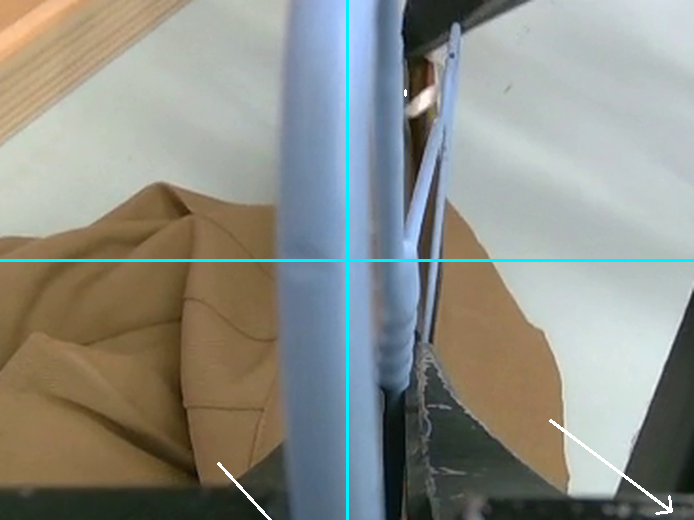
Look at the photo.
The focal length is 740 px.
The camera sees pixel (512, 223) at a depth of 440 millimeters.
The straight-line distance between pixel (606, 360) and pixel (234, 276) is 215 millimeters.
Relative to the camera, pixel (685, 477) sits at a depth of 375 millimeters.
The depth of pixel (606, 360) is 403 millimeters.
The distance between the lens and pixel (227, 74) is 469 millimeters.
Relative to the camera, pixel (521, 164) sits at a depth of 465 millimeters.
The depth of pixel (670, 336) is 417 millimeters.
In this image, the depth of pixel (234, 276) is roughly 326 millimeters.
